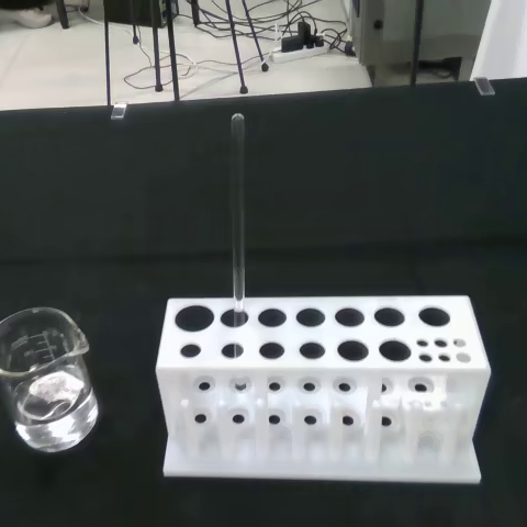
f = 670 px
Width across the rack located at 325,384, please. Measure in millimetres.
134 millimetres
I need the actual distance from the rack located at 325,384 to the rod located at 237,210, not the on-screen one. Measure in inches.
5.5 inches
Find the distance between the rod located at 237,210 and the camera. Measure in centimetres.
46.7 centimetres
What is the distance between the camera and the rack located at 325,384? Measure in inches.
19.0 inches
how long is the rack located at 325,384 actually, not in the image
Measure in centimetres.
22.8 centimetres
